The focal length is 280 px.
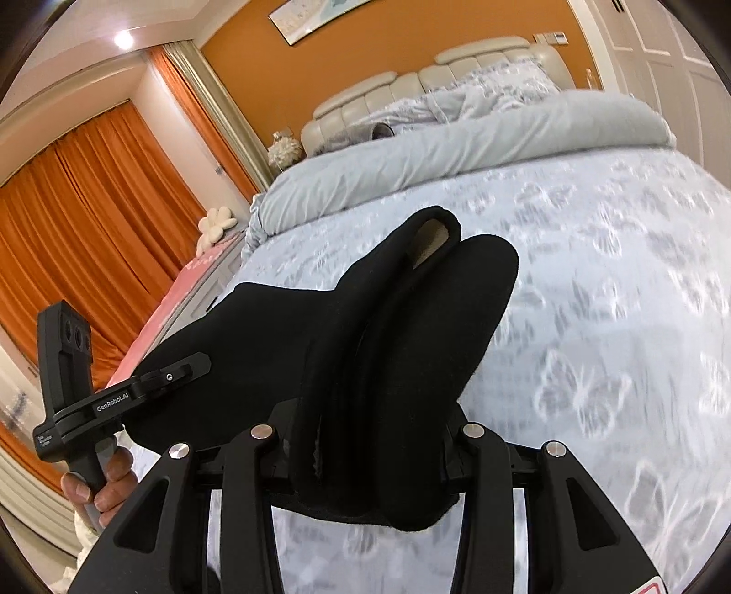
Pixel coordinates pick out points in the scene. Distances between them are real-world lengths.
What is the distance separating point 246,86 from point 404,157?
77.63 inches

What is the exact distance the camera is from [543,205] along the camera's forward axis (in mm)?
482

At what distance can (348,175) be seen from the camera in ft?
3.218

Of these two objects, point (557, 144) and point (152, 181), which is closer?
point (557, 144)

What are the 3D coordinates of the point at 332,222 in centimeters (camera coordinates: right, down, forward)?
(-12.6, -30.4, 98.3)

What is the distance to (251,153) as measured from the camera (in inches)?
76.45

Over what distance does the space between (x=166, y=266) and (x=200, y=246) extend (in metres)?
0.362

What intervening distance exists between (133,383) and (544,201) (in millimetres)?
702

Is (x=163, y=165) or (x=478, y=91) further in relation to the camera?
(x=163, y=165)

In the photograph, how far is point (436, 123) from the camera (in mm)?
1078

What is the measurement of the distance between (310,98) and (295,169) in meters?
1.050

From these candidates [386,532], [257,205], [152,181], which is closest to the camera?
[386,532]

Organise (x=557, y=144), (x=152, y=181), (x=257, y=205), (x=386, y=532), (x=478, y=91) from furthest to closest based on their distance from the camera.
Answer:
(x=152, y=181) → (x=257, y=205) → (x=478, y=91) → (x=557, y=144) → (x=386, y=532)

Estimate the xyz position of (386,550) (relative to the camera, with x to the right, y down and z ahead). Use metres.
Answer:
(0.019, 0.249, 0.210)

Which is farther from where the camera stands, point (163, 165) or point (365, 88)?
point (163, 165)

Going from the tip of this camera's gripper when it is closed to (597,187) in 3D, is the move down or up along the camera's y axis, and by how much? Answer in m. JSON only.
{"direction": "up", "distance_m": 0.304}

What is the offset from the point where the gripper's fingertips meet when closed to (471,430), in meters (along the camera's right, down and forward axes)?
(0.031, 0.001, -0.052)

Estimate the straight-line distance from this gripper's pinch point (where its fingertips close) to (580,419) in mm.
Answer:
245

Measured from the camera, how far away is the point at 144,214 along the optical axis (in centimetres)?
175.6

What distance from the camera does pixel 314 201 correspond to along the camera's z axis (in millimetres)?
1064

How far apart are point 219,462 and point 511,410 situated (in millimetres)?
288

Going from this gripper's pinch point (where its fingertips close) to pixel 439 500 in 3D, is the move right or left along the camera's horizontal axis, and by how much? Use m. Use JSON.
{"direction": "right", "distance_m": 0.020}

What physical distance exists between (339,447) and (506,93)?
1400 mm

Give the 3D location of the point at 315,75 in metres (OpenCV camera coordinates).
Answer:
(-0.380, -1.709, 1.546)

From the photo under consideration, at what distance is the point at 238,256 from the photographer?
1.982m

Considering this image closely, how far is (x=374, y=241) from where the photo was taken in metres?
0.704

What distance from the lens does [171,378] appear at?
0.166 m
